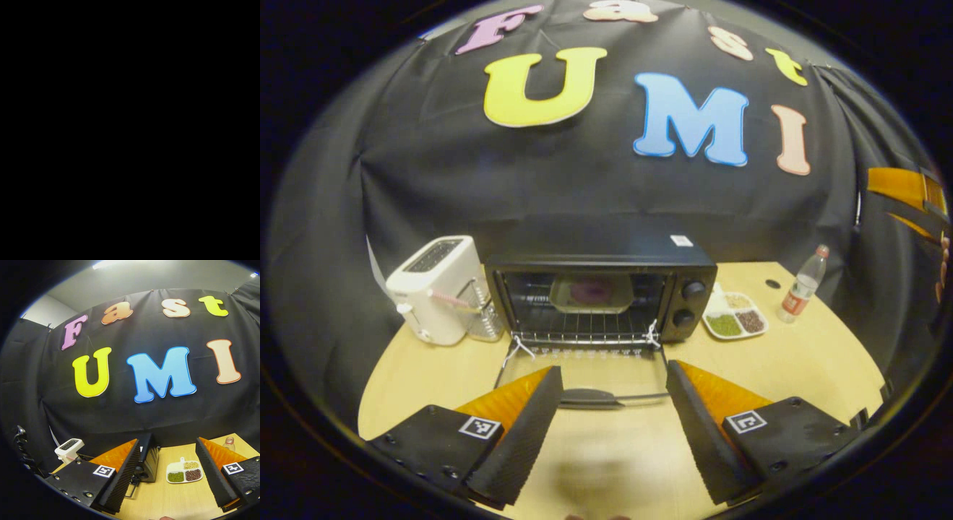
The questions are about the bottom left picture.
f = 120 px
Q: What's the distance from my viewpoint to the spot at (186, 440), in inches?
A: Roughly 21.8in.
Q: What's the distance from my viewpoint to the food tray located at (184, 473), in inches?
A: Roughly 12.8in.
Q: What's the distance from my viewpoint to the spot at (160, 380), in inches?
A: Roughly 22.0in.
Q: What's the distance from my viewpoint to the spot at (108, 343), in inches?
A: Roughly 24.7in.
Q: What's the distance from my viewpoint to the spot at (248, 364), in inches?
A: Roughly 14.8in.
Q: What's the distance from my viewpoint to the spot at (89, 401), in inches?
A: Roughly 27.8in.
